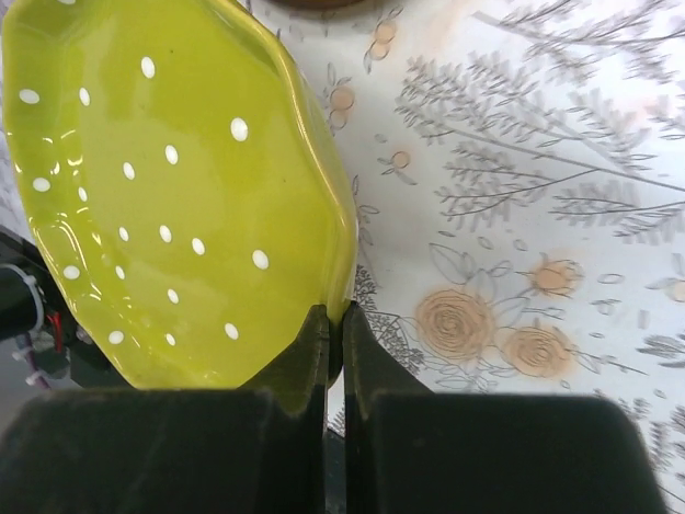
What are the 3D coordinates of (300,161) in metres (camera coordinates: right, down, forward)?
(-0.013, -0.029, 0.131)

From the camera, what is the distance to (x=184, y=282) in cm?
18.5

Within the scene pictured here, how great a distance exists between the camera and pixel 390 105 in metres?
0.21

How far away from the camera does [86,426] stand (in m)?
0.03

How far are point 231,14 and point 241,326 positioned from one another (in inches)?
4.36

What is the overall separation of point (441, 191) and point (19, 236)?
385 millimetres

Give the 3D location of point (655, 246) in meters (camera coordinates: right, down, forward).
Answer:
(0.128, -0.004, 0.174)

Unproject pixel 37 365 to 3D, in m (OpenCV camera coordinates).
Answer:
(-0.315, 0.112, 0.439)

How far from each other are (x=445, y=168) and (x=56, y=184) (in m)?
0.19

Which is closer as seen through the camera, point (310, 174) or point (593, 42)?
point (310, 174)

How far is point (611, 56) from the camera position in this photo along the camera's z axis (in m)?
0.16

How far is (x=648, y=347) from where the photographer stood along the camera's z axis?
0.18 metres

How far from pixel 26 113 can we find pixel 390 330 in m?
0.20

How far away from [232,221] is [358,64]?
0.11 m

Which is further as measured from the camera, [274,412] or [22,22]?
[22,22]

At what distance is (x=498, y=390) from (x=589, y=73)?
0.15m

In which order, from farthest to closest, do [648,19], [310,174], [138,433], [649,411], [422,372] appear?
[422,372]
[649,411]
[648,19]
[310,174]
[138,433]

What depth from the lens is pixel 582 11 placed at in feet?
0.54

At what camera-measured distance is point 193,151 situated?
155 mm

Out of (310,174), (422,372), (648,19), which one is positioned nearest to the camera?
(310,174)

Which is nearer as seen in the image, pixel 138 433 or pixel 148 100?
pixel 138 433

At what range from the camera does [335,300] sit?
4.99 inches

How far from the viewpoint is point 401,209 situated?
218 mm
